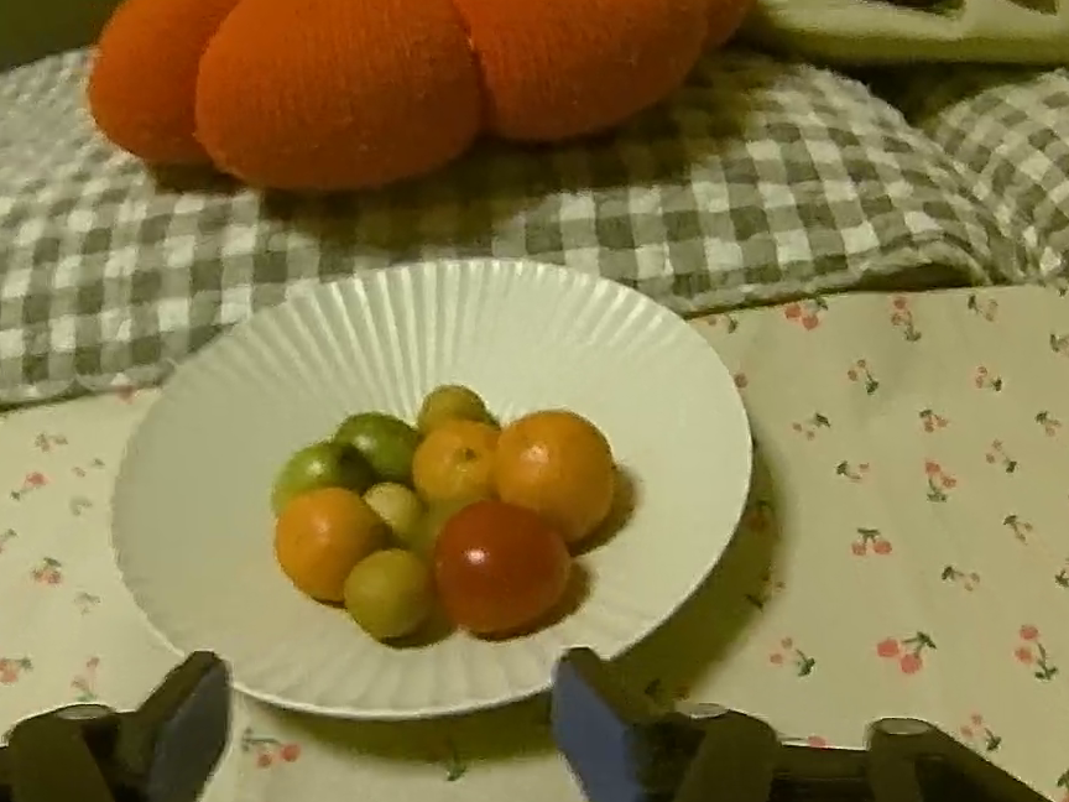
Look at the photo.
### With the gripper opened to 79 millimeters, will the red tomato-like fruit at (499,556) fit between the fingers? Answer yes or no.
yes

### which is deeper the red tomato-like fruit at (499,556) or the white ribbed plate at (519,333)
I'd go with the white ribbed plate.

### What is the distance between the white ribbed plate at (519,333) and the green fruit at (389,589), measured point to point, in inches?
Straight line: 5.5 inches.

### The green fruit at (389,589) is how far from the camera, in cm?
25.9 centimeters, roughly.

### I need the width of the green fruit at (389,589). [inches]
Around 1.0 inches across.

